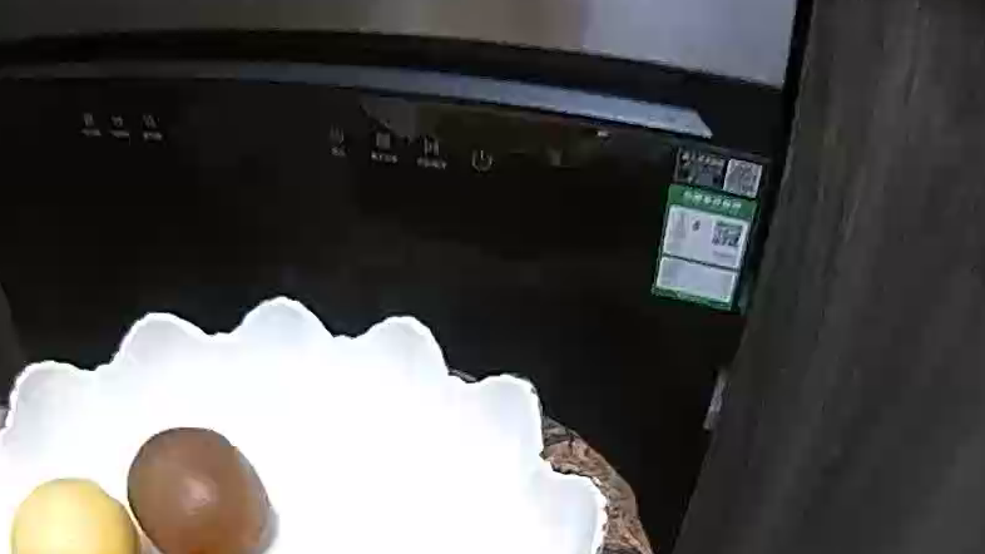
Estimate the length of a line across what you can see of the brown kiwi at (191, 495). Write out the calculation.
Physical span ≈ 5.8 cm
Endpoints: (126, 494), (266, 497)
Apparent span = √((266 - 126)² + (497 - 494)²) = 140 px
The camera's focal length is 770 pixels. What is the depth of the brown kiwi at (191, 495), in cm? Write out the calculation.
Depth = focal length × physical span / apparent span = 770 × 5.8 / 140 = 31.9 cm
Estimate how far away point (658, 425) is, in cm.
45.6
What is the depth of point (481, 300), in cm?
44.7
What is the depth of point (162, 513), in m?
0.294
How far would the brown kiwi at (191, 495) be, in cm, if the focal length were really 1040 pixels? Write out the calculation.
Depth = focal length × physical span / apparent span = 1040 × 5.8 / 140 = 43.1 cm
